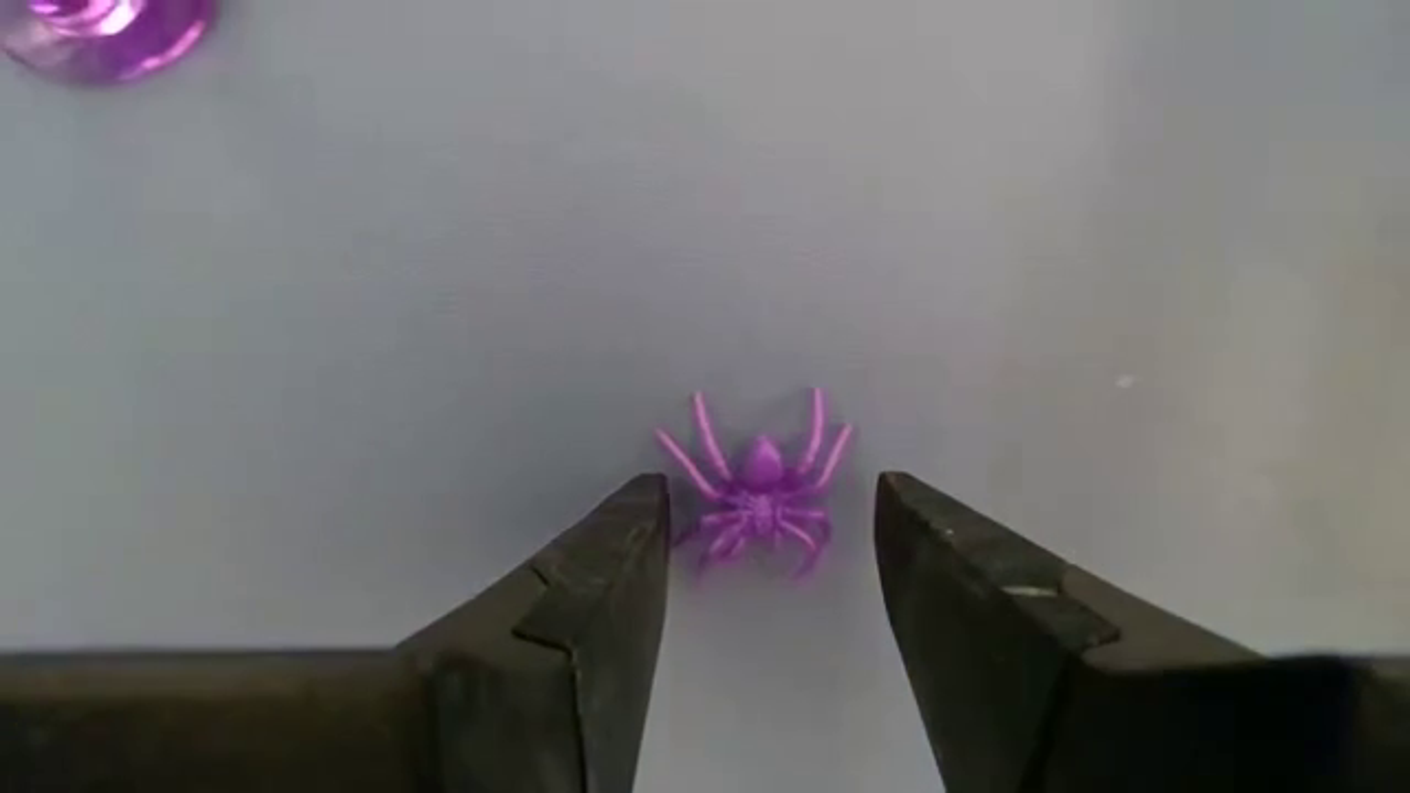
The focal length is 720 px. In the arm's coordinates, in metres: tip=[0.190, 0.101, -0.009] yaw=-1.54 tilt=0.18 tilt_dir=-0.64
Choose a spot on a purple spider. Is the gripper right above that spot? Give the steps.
Purple spider: at (756, 485)
Where the gripper would land: (768, 515)
Gap right in the image ≈ -0.002 m
Gap up in the image ≈ 0.005 m
Image right, in the arm's axes = (cos(yaw), sin(yaw)) = (cos(-1.54), sin(-1.54)) = (0.031, -1.000)
Image up, in the arm's axes = (-sin(yaw), cos(yaw)) = (1.000, 0.031)
Move = gap right × image right + gap up × image up = -0.002 × (0.031, -1.000) + 0.005 × (1.000, 0.031) = (0.005, 0.002) m
Goal = tip + move = (0.190, 0.101) + (0.005, 0.002) = (0.195, 0.103) m
Length of the move = √(0.005² + 0.002²) = 0.005 m
Lined up (within 0.02 m)? 0.005 < 0.02, so yes
